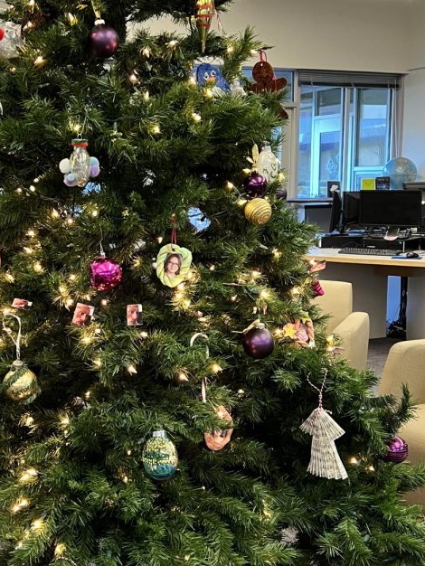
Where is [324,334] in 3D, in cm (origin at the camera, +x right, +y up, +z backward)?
(27, -13, -184)

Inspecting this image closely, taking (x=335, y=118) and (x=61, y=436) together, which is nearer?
(x=61, y=436)

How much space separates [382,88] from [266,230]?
336 inches

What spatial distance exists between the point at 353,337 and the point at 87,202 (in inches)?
82.5

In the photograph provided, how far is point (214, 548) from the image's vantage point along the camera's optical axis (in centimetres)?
137

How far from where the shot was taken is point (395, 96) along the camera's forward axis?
9711 millimetres

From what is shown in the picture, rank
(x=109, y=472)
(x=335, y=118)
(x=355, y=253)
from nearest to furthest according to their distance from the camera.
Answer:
(x=109, y=472), (x=355, y=253), (x=335, y=118)

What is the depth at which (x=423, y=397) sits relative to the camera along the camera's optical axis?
3.03 metres

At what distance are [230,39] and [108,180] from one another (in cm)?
44

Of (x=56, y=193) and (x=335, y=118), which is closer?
(x=56, y=193)

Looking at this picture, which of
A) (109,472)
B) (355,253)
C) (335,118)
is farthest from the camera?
(335,118)

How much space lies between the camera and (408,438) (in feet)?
8.96

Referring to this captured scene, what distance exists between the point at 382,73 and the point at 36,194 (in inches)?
340

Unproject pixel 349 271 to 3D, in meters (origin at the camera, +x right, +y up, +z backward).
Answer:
(1.13, 0.09, -6.30)

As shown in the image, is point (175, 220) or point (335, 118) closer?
point (175, 220)

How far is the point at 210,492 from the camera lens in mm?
1546

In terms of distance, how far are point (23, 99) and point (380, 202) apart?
16.3 feet

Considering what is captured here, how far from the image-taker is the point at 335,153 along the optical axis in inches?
372

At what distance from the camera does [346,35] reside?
29.9ft

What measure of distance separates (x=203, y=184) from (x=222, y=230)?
0.48 feet

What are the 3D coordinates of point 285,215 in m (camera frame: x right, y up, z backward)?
(0.16, 0.15, -1.72)

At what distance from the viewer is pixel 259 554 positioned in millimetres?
1398

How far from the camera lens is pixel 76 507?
54.3 inches
